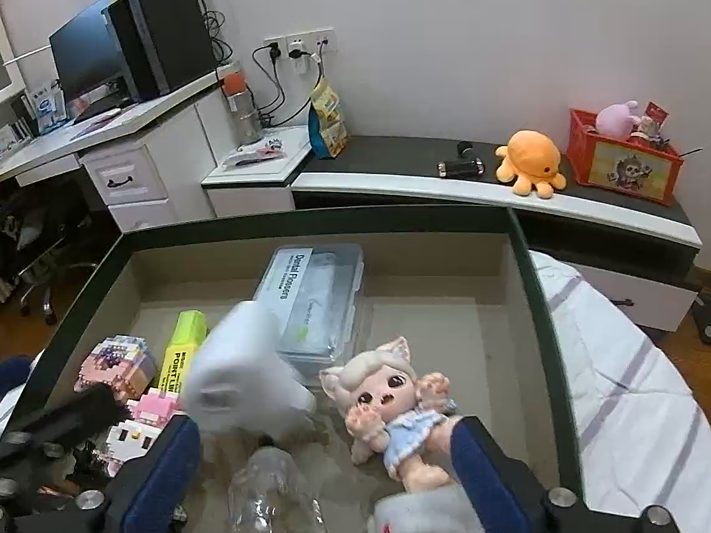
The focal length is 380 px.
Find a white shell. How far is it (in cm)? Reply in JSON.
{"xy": [243, 375], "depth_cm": 16.2}
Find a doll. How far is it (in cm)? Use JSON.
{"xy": [392, 406], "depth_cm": 15.3}
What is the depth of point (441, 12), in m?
0.79
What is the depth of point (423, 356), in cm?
21.2
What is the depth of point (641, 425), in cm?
15.0
